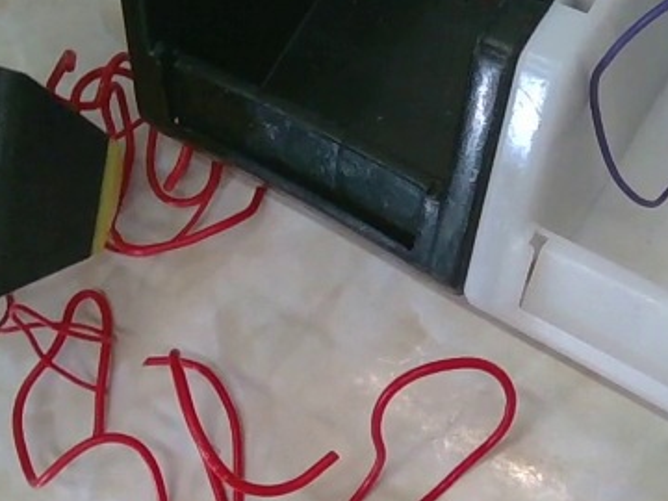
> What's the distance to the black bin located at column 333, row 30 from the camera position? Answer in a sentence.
I'd estimate 26.1cm.
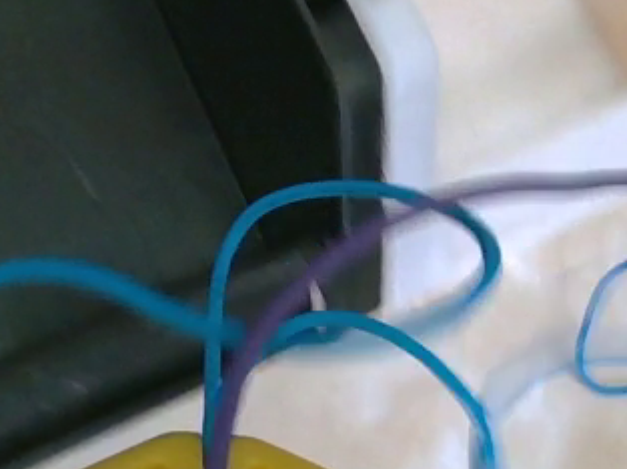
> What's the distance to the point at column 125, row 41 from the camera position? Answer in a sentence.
I'd estimate 20.5cm.
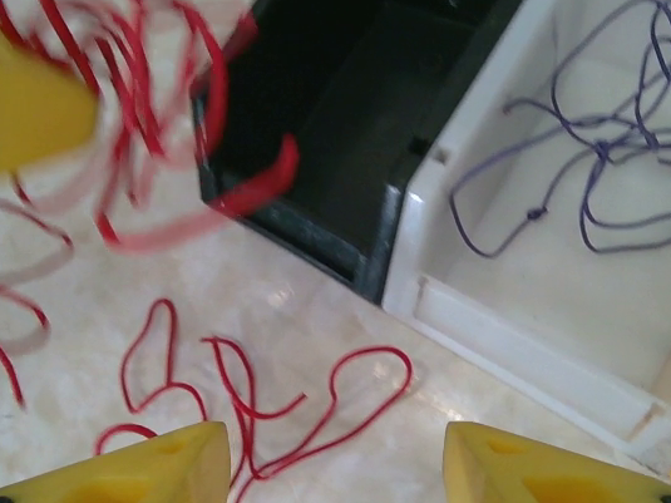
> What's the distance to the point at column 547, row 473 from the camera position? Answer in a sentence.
I'd estimate 7.0cm.
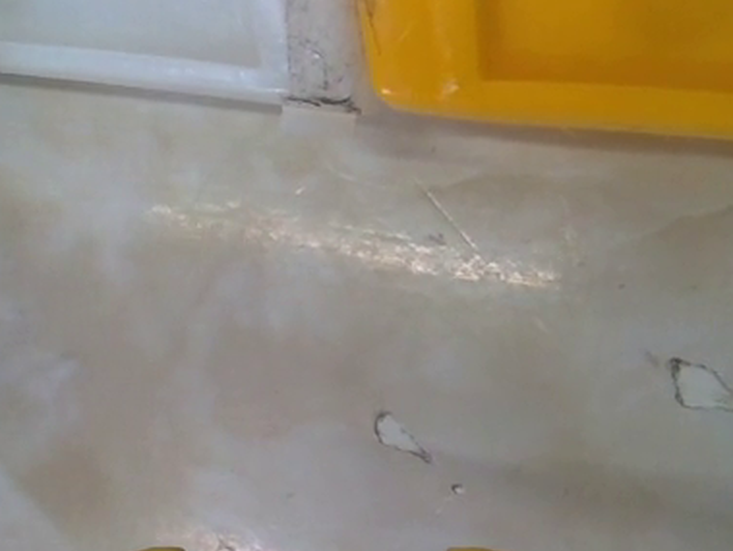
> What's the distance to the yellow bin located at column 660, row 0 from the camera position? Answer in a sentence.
I'd estimate 8.5cm.
